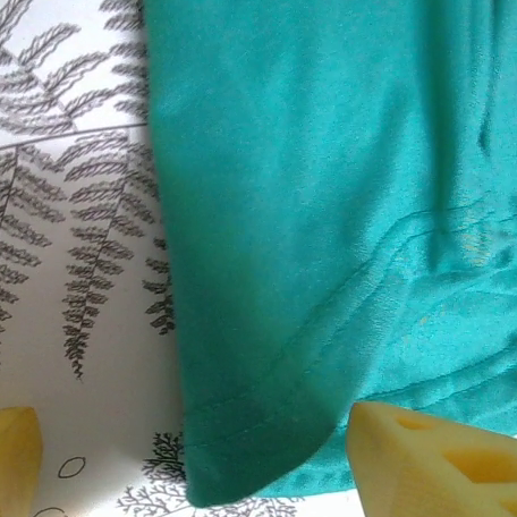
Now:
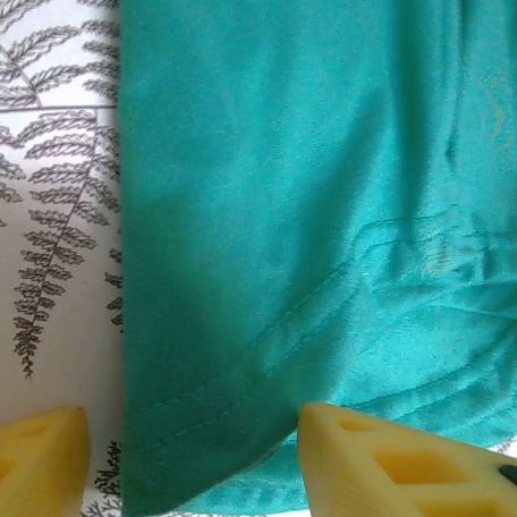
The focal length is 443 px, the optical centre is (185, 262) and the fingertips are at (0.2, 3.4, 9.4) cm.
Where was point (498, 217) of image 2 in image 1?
out of view
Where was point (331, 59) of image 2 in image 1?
[355, 57]
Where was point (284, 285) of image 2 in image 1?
[314, 284]
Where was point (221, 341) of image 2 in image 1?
[262, 341]
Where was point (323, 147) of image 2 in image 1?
[350, 145]
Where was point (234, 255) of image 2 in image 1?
[266, 259]
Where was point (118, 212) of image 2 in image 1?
[152, 223]
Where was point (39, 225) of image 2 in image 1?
[80, 241]
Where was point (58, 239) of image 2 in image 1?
[98, 253]
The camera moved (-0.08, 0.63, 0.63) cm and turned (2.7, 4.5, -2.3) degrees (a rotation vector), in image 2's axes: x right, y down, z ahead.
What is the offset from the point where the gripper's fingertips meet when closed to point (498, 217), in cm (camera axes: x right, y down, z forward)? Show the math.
In image 1: out of view, so can't triangulate
Estimated depth ≈ 16.2 cm
Right of the camera ≈ 11.6 cm
Down from the camera ≈ -1.7 cm
From the fingertips = (right, down, depth) - fingertips = (11.6, -1.7, 16.2) - (0.2, 3.4, 9.4) = (11.4, -5.1, 6.8) cm
Is that point where the fingertips would close? no
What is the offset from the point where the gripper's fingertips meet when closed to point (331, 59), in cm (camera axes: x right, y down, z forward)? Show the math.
In image 1: (355, 57)
Lens distortion: small
With the camera's turn undone = (355, 57) rotated by (-2.7, -4.5, 2.3) degrees = (321, 93)
Parallax in y = 93 - 59 = 34 px
Pixels from centre = 93 - 262 = -169 px
Depth = (focal length * move down - pixels from centre * move ahead) / parallax = (443 * 0.63 - (-169) * 0.63) / 34 = (279.09 - (-106.47)) / 34 = 385.56 / 34 = 11.3 cm
Right of the camera = (x - centre x) * depth / focal length = (331 - 185) * 11.3 / 443 = 3.7 cm
Down from the camera = (y - centre y) * depth / focal length = (59 - 262) * 11.3 / 443 = -5.2 cm
From the fingertips = (right, down, depth) - fingertips = (3.7, -5.2, 11.3) - (0.2, 3.4, 9.4) = (3.5, -8.6, 1.9) cm
Is that point where the fingertips would close? no
